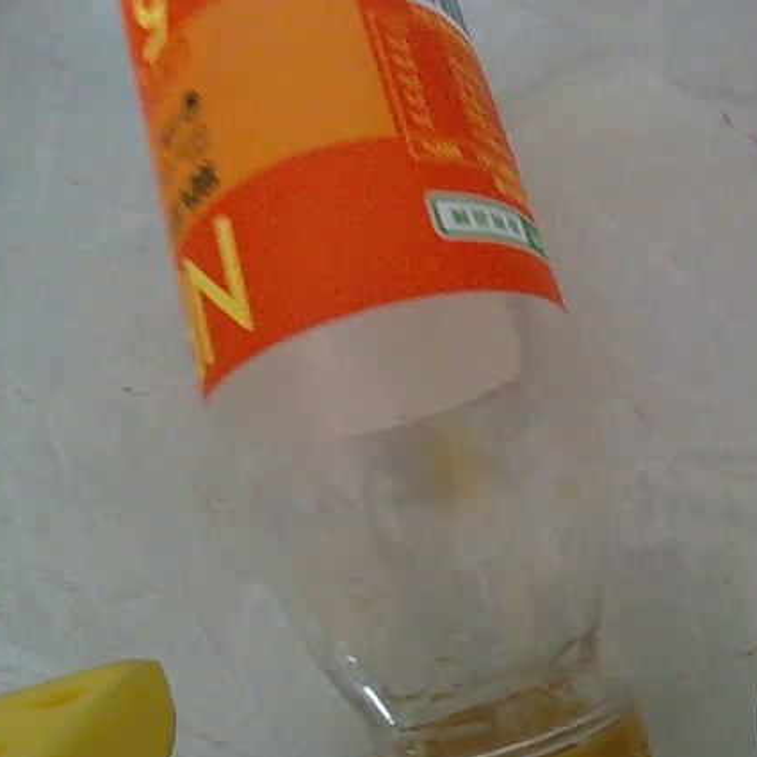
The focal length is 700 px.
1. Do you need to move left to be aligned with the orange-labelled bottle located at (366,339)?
yep
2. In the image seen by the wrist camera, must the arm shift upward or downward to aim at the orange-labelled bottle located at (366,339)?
up
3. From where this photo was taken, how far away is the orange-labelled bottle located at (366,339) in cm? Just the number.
9
